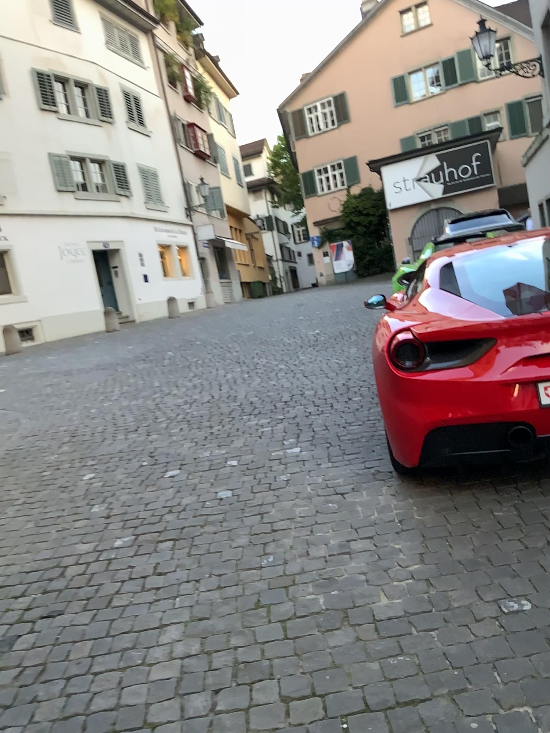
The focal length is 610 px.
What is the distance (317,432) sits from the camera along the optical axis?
15.1ft

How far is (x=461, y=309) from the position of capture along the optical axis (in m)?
3.28

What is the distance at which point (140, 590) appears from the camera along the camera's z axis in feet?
8.91

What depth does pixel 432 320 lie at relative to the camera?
308 centimetres

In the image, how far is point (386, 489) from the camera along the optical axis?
10.9 ft

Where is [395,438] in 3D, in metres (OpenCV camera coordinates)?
(0.61, 0.40, 3.09)

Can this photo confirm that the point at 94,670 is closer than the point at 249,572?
Yes

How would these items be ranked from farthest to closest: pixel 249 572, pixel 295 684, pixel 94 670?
pixel 249 572 > pixel 94 670 > pixel 295 684

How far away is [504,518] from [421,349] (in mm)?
860

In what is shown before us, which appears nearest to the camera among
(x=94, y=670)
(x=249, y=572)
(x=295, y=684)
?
(x=295, y=684)

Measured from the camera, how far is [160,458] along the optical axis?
464cm

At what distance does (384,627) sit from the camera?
2.16m

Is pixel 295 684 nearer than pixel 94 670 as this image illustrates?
Yes

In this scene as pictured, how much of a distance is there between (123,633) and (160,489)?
5.17 feet

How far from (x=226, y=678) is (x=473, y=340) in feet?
5.88

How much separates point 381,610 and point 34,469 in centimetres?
348

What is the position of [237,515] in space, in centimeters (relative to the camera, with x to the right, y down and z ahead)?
(-20, 86, 335)

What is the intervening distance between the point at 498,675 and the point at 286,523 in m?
1.44

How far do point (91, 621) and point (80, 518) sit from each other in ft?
4.05

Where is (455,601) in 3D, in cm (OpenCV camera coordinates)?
(66, 89, 223)

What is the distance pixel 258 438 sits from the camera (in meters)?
4.74

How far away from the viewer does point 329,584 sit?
249 centimetres
